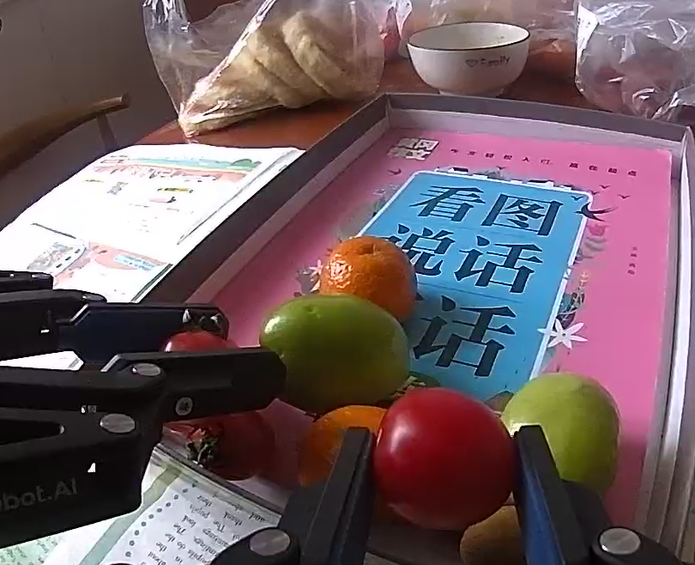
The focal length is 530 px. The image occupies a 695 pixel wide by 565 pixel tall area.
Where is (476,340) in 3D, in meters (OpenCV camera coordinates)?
(0.054, 0.024, 0.214)

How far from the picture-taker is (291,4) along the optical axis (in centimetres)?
44.5

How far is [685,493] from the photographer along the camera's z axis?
0.112m

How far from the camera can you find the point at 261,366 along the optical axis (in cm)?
15.1

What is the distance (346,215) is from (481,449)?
8.79 inches

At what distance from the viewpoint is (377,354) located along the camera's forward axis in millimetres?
180

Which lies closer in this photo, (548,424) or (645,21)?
(548,424)

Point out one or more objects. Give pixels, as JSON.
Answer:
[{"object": "shallow grey box", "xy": [693, 307]}, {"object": "red tomato", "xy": [190, 341]}]

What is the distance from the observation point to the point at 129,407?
0.360 ft

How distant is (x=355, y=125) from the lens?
1.184 ft

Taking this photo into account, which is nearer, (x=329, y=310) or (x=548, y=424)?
(x=548, y=424)

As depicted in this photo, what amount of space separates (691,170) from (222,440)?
27.6cm

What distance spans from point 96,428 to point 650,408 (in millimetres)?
178

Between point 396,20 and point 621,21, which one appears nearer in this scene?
point 621,21

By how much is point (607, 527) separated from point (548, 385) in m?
0.072

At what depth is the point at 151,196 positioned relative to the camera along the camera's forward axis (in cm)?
42.1

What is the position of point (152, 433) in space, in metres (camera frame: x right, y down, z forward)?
(-0.044, 0.032, 0.108)

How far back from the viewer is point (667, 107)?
346mm
